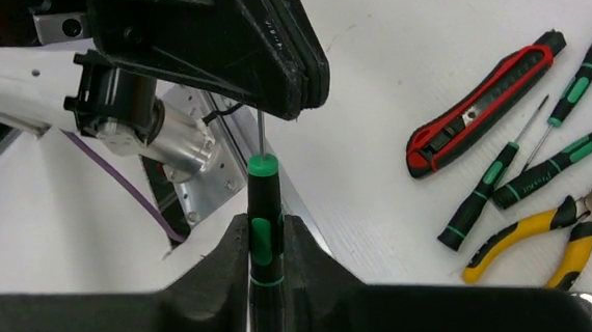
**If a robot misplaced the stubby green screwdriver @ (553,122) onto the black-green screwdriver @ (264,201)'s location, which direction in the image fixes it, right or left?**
right

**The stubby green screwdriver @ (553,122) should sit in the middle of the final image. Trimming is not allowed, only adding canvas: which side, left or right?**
right

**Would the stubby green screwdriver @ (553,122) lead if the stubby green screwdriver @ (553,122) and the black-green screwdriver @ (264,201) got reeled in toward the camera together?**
no

